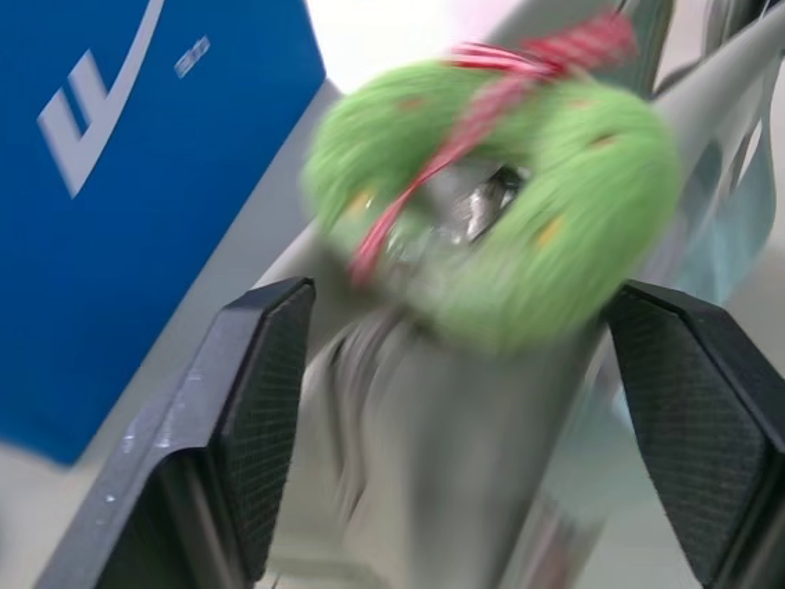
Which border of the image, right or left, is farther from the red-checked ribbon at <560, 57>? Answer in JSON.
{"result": "left"}

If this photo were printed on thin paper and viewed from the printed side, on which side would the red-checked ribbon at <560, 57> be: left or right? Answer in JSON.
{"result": "right"}

